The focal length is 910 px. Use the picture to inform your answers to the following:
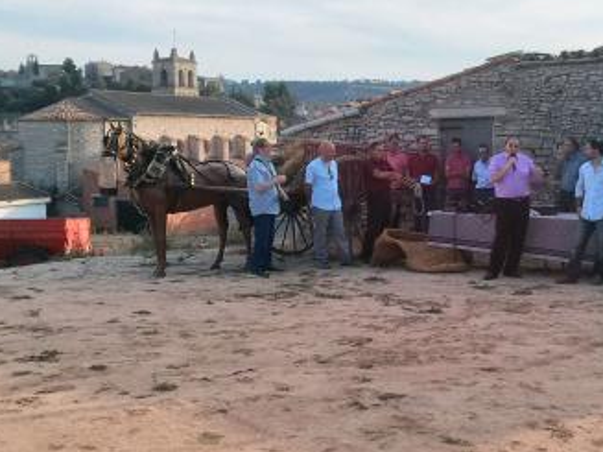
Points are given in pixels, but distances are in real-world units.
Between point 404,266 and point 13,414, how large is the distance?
7.28 meters

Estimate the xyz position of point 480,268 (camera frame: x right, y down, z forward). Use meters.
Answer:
(2.52, 0.60, 12.66)

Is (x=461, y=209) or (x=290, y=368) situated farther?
(x=461, y=209)

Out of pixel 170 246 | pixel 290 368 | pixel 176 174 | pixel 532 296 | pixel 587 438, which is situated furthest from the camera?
pixel 170 246

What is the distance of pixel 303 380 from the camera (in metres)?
6.90

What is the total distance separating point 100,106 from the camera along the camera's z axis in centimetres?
6564

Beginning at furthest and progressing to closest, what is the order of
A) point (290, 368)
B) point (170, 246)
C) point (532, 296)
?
point (170, 246) > point (532, 296) > point (290, 368)

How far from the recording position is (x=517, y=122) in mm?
15325

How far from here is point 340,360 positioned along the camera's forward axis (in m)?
7.50

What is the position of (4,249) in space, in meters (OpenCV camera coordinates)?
(-5.56, 0.44, 17.83)

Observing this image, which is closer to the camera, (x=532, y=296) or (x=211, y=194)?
(x=532, y=296)

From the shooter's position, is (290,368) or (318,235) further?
(318,235)

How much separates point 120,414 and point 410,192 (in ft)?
26.9

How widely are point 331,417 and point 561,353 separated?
2516 millimetres

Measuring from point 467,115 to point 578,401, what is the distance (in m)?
10.3

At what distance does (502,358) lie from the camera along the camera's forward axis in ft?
24.3

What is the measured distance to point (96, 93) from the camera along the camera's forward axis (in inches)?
2672

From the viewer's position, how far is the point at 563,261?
38.2ft

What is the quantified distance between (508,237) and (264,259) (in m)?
3.23

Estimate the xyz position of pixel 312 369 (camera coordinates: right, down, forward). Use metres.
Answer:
(0.09, 1.13, 7.21)

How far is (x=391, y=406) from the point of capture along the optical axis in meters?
6.20

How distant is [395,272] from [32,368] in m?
5.94

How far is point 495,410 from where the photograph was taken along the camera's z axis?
6.05 metres
